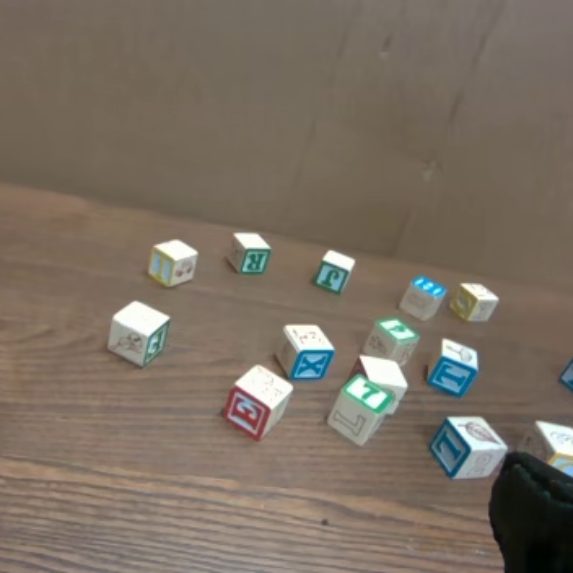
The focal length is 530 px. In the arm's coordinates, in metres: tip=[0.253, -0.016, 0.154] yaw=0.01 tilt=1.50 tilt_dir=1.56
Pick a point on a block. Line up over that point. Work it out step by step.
Block: at (466, 446)
Where the gripper would land: below the image
Offset right in the image: about 0.202 m
Offset up in the image: about 0.177 m
Image right, in the arm's axes = (cos(yaw), sin(yaw)) = (cos(0.01), sin(0.01)) = (1.000, 0.010)
Image up, in the arm's axes = (-sin(yaw), cos(yaw)) = (-0.010, 1.000)
Move = offset right * image right + offset up * image up = 0.202 * (1.000, 0.010) + 0.177 * (-0.010, 1.000) = (0.200, 0.179) m
New position = tip + move = (0.253, -0.016) + (0.200, 0.179) = (0.453, 0.163) m
Distance to move = sqrt(0.200^2 + 0.179^2) = 0.268 m
Lined up before the move (within 0.02 m)? 0.268 >= 0.02, so no
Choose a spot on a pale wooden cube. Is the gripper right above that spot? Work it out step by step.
Pale wooden cube: at (554, 441)
Where the gripper would land: below the image
Offset right in the image: about 0.275 m
Offset up in the image: about 0.195 m
Image right, in the arm's axes = (cos(yaw), sin(yaw)) = (cos(0.01), sin(0.01)) = (1.000, 0.010)
Image up, in the arm's axes = (-sin(yaw), cos(yaw)) = (-0.010, 1.000)
Move = offset right * image right + offset up * image up = 0.275 * (1.000, 0.010) + 0.195 * (-0.010, 1.000) = (0.273, 0.198) m
New position = tip + move = (0.253, -0.016) + (0.273, 0.198) = (0.526, 0.182) m
Distance to move = sqrt(0.273^2 + 0.198^2) = 0.337 m
Lined up (within 0.02 m)? 0.337 >= 0.02, so no
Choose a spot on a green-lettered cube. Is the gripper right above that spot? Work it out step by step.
Green-lettered cube: at (249, 253)
Where the gripper would land: below the image
Offset right in the image: about 0.070 m
Offset up in the image: about 0.397 m
Image right, in the arm's axes = (cos(yaw), sin(yaw)) = (cos(0.01), sin(0.01)) = (1.000, 0.010)
Image up, in the arm's axes = (-sin(yaw), cos(yaw)) = (-0.010, 1.000)
Move = offset right * image right + offset up * image up = 0.070 * (1.000, 0.010) + 0.397 * (-0.010, 1.000) = (0.066, 0.398) m
New position = tip + move = (0.253, -0.016) + (0.066, 0.398) = (0.319, 0.382) m
Distance to move = sqrt(0.066^2 + 0.398^2) = 0.403 m
Lined up (within 0.02 m)? 0.403 >= 0.02, so no
